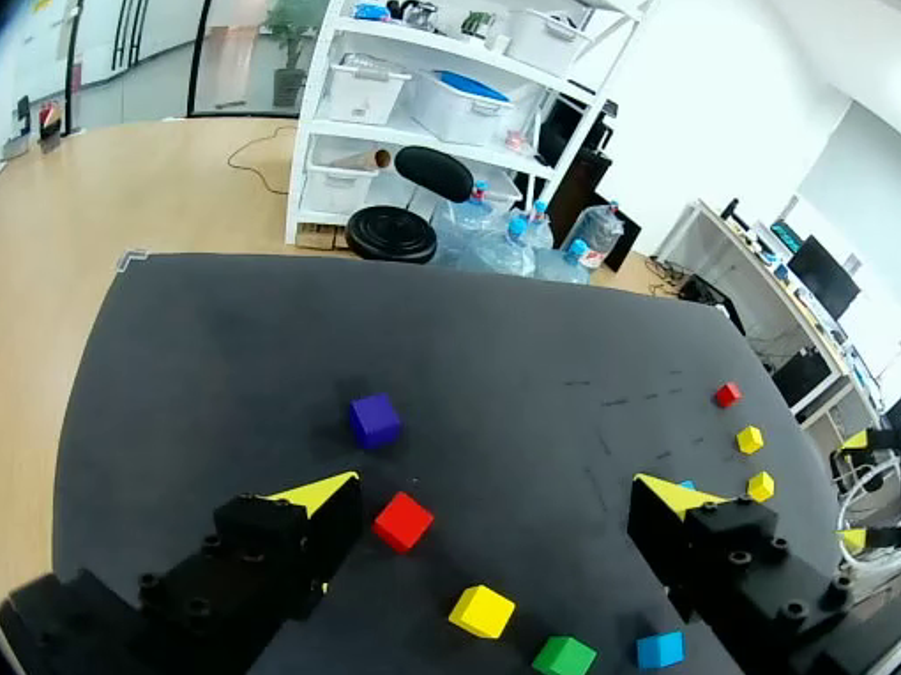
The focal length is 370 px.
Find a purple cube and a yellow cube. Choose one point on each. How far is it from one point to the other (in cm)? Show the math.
Purple cube: pixel (377, 423), depth ~ 26.3 cm
Yellow cube: pixel (483, 610), depth ~ 19.8 cm
Offset in the image plane ~ 14.0 cm
Depth offset = 26.3 - 19.8 = 6.5 cm
Straight-line distance = sqrt(offset in the image plane**2 + depth offset**2) = sqrt(14.0**2 + 6.5**2) = 15.4 cm
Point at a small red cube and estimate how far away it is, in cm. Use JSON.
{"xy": [400, 525], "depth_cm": 21.9}
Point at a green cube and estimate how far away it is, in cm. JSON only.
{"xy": [566, 658], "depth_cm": 18.8}
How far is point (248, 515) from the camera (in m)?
0.061
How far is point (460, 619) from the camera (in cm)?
18.9
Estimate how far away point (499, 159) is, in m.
1.415
